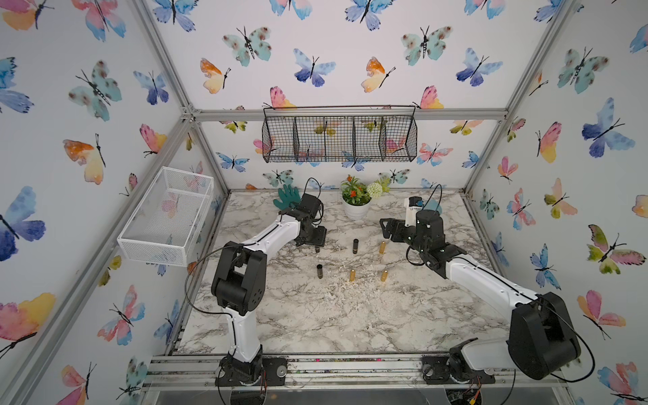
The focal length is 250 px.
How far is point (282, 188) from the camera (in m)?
1.23
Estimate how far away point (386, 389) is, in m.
0.73
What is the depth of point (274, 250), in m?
0.60
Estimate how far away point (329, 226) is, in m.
1.10
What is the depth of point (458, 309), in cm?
87.7
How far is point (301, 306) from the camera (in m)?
0.88
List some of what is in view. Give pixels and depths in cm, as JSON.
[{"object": "aluminium base rail", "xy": [165, 371], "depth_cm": 76.3}]
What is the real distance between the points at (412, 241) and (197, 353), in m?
0.74
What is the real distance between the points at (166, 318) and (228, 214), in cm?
47.4
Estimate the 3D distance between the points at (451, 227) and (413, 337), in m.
0.51
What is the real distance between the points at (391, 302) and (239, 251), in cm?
58.0
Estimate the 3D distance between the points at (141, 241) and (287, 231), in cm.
33.7
